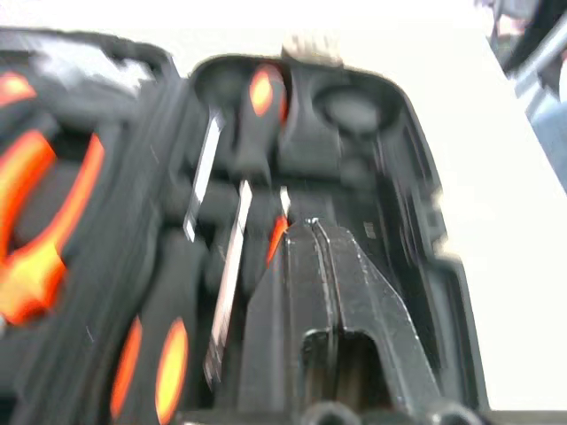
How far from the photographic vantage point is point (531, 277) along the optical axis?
0.617 ft

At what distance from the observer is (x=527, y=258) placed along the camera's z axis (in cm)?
19.5

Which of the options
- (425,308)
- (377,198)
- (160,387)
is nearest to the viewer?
(160,387)

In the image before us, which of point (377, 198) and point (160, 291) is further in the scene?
point (377, 198)

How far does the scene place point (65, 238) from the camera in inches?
5.49

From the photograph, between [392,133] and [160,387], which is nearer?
[160,387]

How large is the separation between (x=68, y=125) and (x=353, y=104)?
164 millimetres

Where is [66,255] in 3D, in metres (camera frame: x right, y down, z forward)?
(-0.085, 0.017, 0.136)

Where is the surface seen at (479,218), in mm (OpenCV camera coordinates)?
(117, 3, 207)

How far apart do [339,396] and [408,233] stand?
11.7 centimetres

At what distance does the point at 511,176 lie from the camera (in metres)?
0.23

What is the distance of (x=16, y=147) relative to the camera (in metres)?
0.17

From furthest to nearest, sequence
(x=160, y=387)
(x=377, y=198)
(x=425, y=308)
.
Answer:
1. (x=377, y=198)
2. (x=425, y=308)
3. (x=160, y=387)

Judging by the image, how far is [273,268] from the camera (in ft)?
0.23

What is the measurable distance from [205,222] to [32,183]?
0.08 metres

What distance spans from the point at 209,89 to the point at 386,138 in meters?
0.11

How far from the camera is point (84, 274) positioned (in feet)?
0.43

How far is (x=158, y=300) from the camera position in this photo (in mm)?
134

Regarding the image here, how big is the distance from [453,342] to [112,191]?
0.16 m

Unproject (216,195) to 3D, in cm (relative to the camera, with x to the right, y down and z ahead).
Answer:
(-3.2, -0.9, 16.7)

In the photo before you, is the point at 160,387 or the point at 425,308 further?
the point at 425,308

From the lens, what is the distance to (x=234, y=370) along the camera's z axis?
13.0 centimetres

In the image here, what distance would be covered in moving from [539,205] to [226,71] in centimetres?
21.7
